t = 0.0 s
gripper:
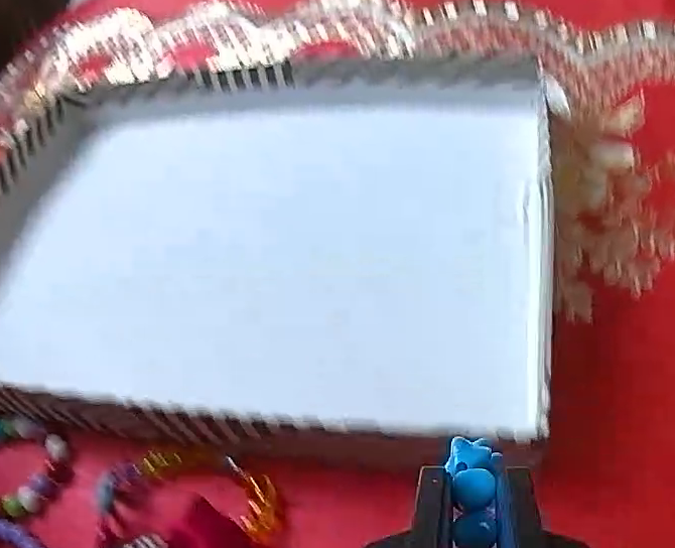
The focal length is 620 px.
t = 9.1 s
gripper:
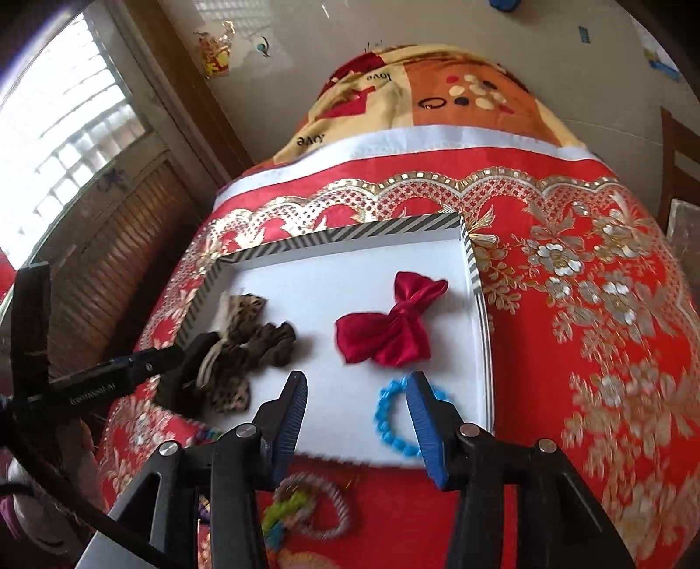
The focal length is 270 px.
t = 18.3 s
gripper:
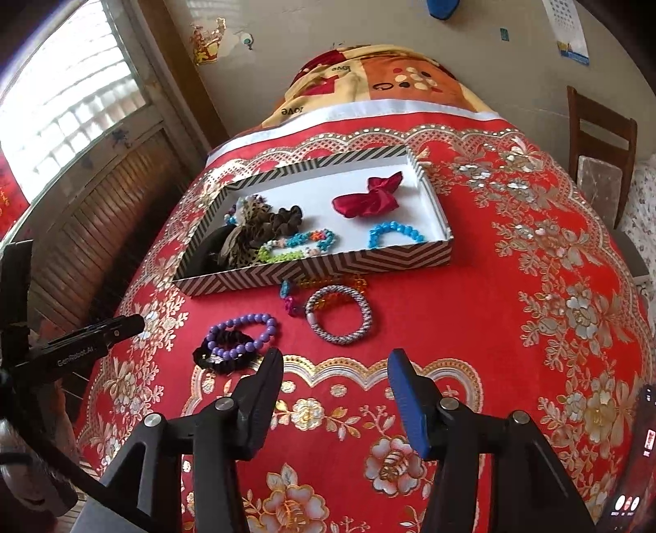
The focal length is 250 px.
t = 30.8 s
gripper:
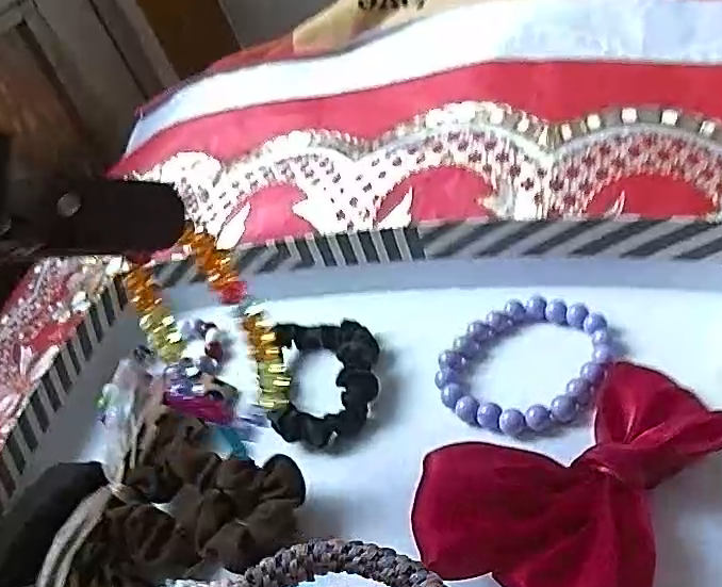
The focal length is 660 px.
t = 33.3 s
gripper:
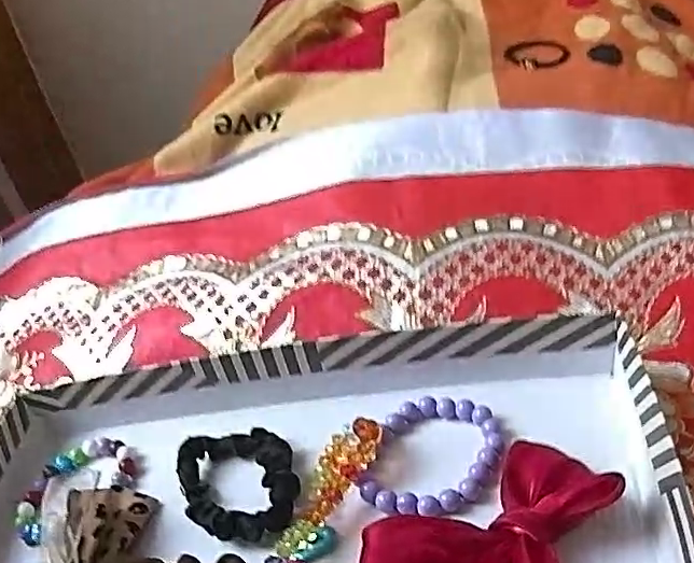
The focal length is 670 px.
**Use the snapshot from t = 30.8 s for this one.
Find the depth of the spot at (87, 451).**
About 12.2 inches

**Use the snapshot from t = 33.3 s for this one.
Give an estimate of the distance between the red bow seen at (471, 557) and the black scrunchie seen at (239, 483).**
About 5.0 inches

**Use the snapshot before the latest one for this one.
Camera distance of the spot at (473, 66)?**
About 14.5 inches

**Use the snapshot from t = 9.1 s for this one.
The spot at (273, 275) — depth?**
About 13.1 inches

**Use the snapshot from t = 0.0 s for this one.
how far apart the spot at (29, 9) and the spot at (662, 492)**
About 32.8 inches

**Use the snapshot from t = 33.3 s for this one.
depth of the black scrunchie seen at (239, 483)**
About 11.7 inches

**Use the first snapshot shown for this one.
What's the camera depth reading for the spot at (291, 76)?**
About 14.0 inches

